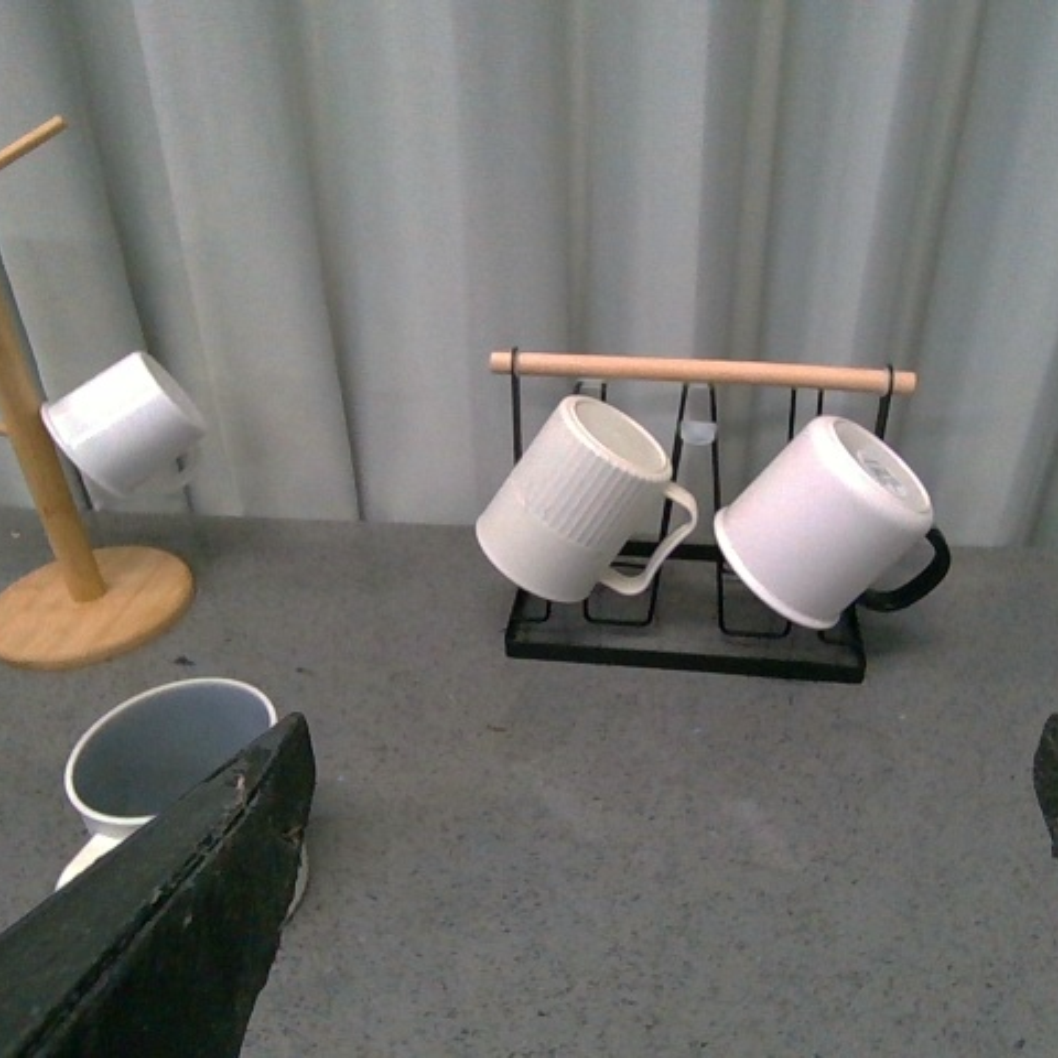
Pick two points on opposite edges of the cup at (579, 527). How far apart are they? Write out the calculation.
Physical span ≈ 11.4 cm
Edge pixels: (531, 592), (649, 435)
Span in the image = √((649 − 531)² + (592 − 435)²) = 196 px
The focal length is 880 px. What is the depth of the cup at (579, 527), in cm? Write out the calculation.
Distance from the camera = focal length × physical span / span in the image = 880 × 11.4 / 196 = 51.2 cm
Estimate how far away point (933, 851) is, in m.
0.43
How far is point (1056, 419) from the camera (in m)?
0.65
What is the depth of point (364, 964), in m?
0.38
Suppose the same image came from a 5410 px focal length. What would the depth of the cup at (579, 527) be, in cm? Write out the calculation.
Distance from the camera = focal length × physical span / span in the image = 5410 × 11.4 / 196 = 314.7 cm
